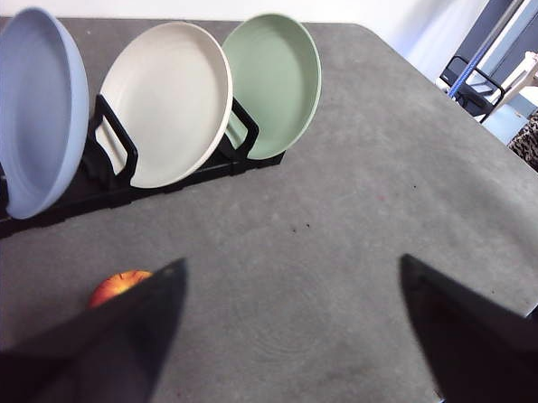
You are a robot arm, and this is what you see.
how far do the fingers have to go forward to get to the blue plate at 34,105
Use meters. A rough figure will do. 0.32m
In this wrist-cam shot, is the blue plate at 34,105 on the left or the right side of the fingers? left
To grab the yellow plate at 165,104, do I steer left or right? left
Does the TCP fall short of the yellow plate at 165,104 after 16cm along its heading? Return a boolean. true
